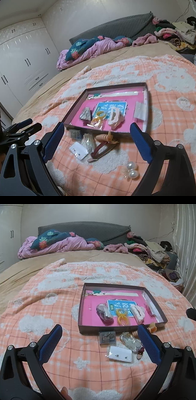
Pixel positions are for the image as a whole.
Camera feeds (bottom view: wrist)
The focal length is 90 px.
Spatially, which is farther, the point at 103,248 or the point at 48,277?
the point at 103,248

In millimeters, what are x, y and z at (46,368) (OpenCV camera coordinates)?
(-132, 169, 164)

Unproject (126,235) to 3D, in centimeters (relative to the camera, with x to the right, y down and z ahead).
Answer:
(63.0, -148.9, 162.0)

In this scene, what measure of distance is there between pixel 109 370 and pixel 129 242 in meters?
2.042

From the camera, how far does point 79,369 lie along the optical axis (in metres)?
0.178

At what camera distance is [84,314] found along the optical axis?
0.311 meters

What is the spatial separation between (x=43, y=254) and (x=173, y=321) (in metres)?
1.656

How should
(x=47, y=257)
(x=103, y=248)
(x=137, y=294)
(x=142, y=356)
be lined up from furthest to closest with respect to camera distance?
1. (x=103, y=248)
2. (x=47, y=257)
3. (x=137, y=294)
4. (x=142, y=356)

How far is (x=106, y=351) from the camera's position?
222 mm

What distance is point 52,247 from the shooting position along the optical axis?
1123 mm

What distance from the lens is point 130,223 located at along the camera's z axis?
1.505m

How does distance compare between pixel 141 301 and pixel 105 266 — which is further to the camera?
pixel 105 266

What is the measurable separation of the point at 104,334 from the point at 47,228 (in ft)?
7.919

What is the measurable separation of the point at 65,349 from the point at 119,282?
42.5 cm

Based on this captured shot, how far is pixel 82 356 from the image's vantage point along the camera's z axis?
0.204 m

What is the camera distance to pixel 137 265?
88.3 centimetres

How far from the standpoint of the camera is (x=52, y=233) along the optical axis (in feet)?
3.494

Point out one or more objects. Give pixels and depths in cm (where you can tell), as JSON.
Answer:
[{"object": "white earring card", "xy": [120, 354], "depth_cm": 21.1}, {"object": "tan sheet", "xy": [16, 271]}, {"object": "blanket", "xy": [39, 309], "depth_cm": 30.7}, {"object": "small grey packet", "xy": [107, 337], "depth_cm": 22.9}, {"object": "pink floor", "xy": [86, 308], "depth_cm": 33.3}]
